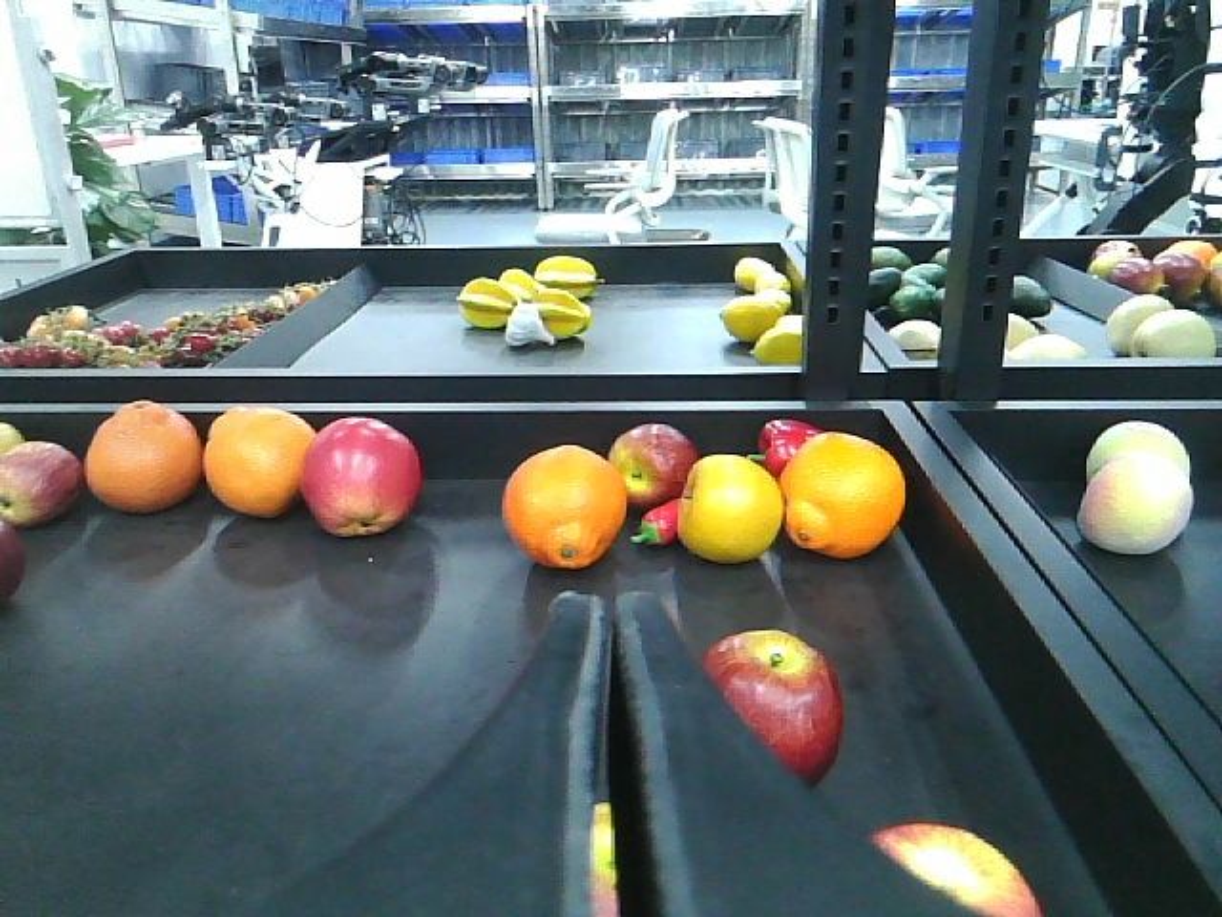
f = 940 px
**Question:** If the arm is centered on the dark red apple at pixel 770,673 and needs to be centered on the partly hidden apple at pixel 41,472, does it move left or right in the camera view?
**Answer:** Left.

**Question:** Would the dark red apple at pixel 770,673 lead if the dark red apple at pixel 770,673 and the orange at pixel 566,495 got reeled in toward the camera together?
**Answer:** Yes.

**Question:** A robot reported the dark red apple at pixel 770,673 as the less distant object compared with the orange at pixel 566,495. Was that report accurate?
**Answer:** Yes.

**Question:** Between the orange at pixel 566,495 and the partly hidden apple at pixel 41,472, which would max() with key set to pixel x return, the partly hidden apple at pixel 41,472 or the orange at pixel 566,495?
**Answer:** The orange.

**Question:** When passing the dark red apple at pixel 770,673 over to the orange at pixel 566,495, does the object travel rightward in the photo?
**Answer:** No.

